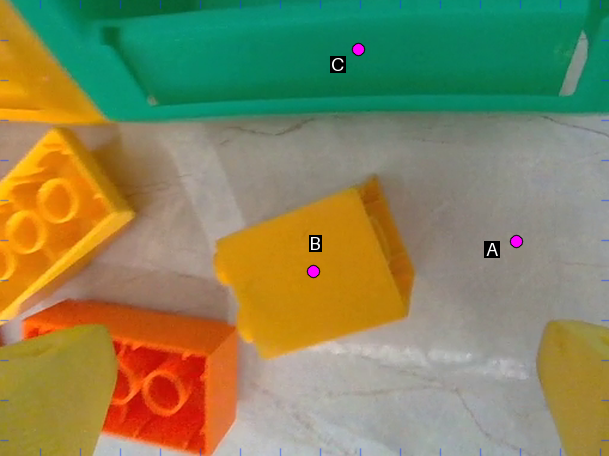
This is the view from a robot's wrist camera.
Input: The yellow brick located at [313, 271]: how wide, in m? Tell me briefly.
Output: About 0.031 m, judging by the image.
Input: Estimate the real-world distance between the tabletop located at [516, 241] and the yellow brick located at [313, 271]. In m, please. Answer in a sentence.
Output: They're about 0.057 m apart.
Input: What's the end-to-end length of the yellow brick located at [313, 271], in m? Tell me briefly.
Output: Approximately 0.049 m.
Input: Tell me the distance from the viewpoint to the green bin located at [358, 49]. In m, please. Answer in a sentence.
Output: Its depth is about 0.089 m.
